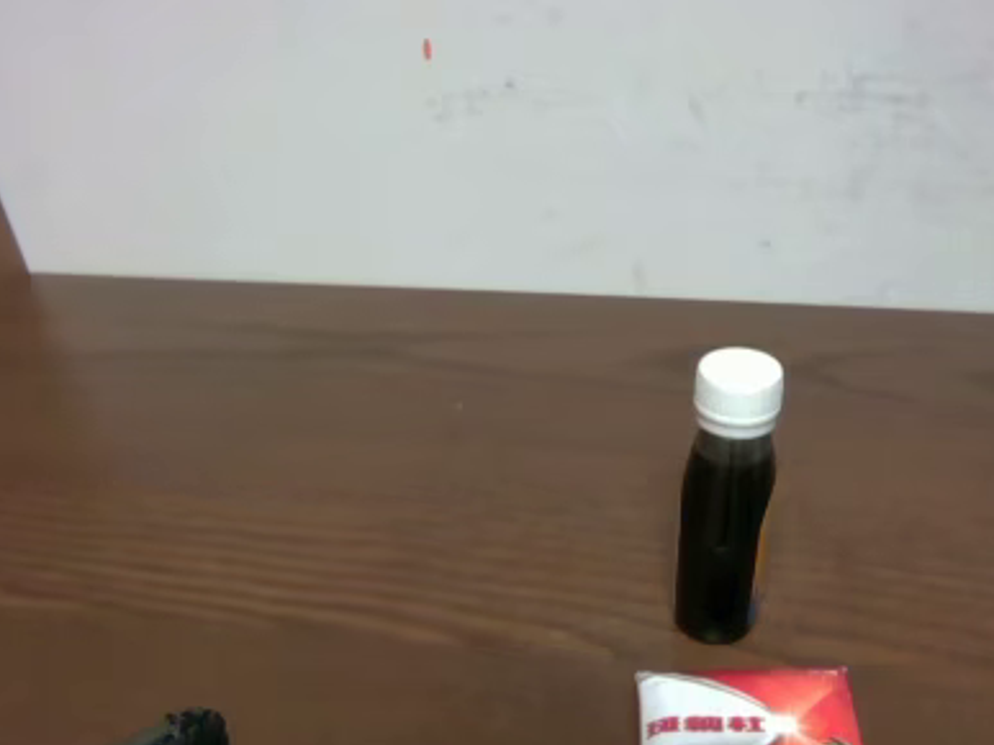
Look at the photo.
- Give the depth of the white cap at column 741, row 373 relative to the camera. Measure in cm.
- I'd say 28.1 centimetres.
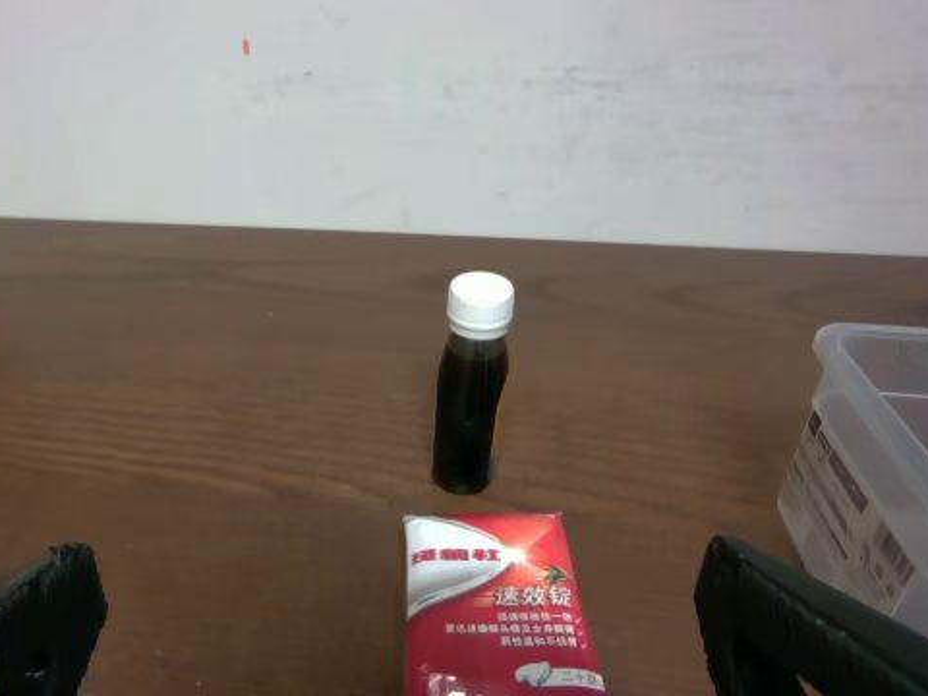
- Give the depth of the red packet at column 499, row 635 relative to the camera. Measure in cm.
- I'd say 22.4 centimetres.
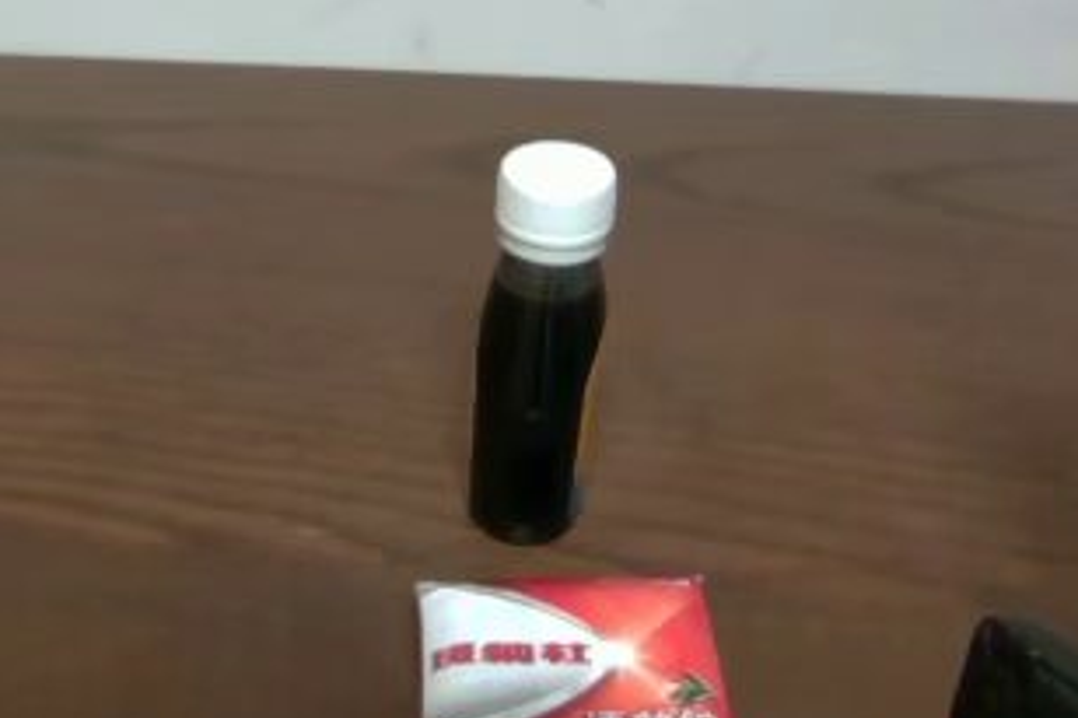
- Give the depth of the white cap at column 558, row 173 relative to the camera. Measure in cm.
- I'd say 28.2 centimetres.
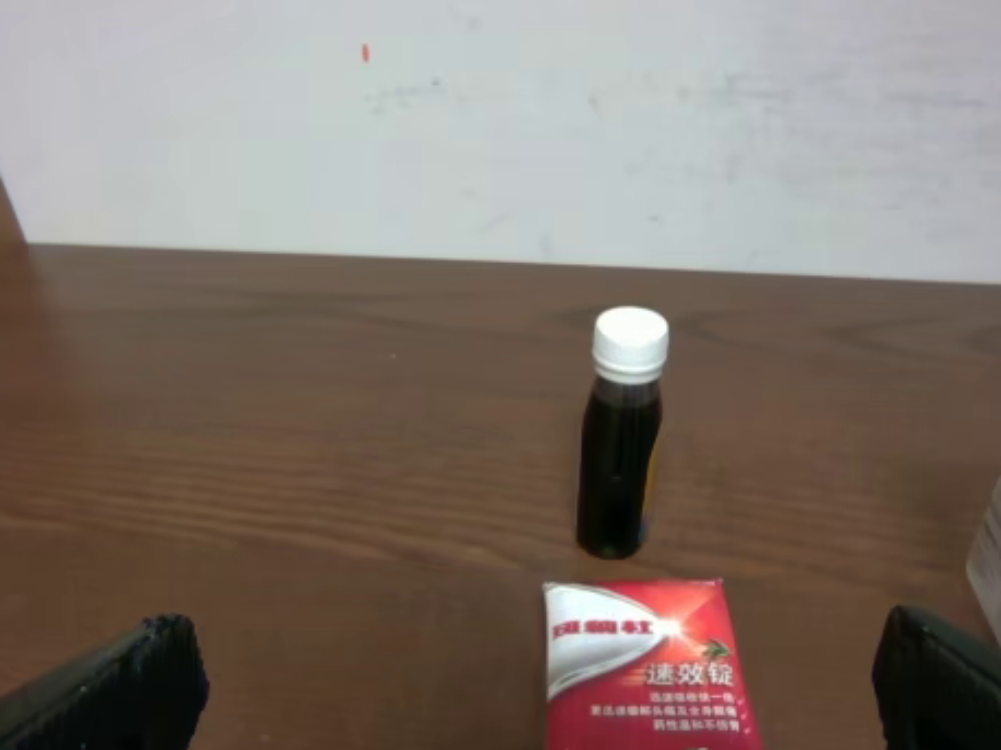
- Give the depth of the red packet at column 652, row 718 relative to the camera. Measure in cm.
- I'd say 22.4 centimetres.
